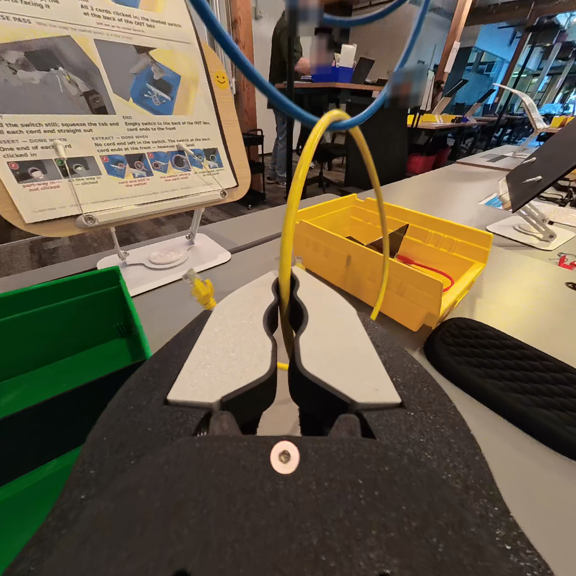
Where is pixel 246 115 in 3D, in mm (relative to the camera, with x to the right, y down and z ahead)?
(-458, -1902, 2663)

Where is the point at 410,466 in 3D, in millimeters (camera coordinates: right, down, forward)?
(25, 36, 48)

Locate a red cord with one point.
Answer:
(442,273)

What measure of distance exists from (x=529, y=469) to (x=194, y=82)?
62.6 cm

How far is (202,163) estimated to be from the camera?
1.267ft

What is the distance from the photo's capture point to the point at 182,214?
256.5 centimetres

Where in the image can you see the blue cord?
(236, 56)

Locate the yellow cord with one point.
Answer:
(292, 204)

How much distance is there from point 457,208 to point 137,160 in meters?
1.018

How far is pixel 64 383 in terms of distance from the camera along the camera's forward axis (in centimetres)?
27.8

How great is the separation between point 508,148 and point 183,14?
107.52 inches

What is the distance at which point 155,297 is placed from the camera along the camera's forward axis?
0.405 metres

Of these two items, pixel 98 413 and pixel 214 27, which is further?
pixel 98 413

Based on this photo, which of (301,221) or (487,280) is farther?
(487,280)

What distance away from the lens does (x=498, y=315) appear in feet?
1.297

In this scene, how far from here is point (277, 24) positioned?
219.2 cm

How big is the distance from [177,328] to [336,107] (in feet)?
11.213

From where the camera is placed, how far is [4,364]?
0.885 feet

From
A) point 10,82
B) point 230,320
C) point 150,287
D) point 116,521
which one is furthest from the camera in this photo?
point 150,287

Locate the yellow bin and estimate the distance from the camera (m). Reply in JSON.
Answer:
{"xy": [367, 274], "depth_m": 0.371}

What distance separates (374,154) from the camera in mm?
1401
